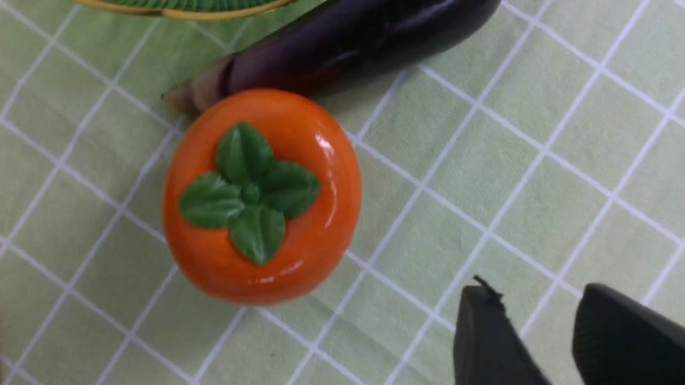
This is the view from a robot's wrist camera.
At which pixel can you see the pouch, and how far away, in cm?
The camera can't see the pouch from here.
